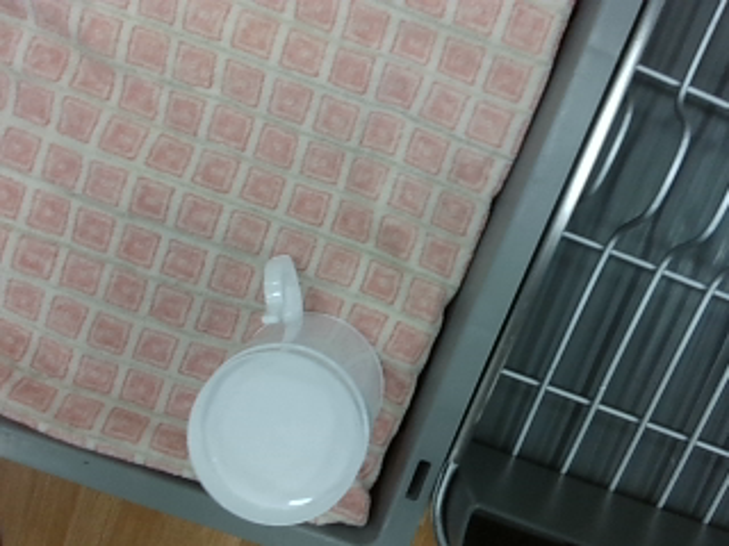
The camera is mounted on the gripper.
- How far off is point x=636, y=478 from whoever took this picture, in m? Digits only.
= 0.413
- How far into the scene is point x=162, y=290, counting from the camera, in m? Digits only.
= 0.325
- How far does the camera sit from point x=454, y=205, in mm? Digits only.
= 323
